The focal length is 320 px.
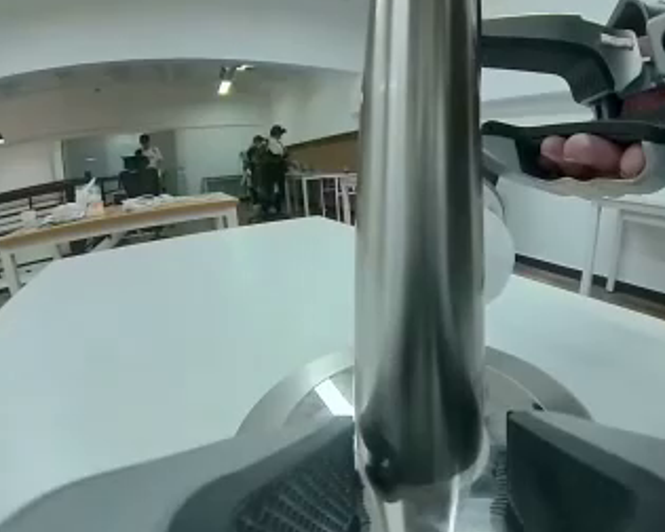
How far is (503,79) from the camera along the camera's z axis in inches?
88.42

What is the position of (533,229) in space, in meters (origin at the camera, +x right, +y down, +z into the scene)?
(1.718, -0.328, 2.368)

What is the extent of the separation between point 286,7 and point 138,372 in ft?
14.359

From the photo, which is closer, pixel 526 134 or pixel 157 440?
pixel 526 134

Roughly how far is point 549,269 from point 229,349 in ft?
9.207

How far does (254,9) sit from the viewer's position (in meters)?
3.169

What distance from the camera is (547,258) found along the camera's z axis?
2.297 meters

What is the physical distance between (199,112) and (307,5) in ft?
10.561

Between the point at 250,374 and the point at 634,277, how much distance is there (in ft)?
8.686

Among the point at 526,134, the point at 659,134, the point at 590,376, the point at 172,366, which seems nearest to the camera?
the point at 659,134

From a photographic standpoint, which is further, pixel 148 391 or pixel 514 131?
pixel 148 391

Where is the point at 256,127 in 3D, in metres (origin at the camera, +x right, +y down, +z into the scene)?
(-1.589, -2.706, 6.194)

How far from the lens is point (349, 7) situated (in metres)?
3.500

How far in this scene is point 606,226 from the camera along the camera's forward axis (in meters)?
1.773

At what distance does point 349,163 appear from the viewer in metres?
4.854

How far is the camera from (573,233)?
2.030 m

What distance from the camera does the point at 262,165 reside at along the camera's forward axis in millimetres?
4946
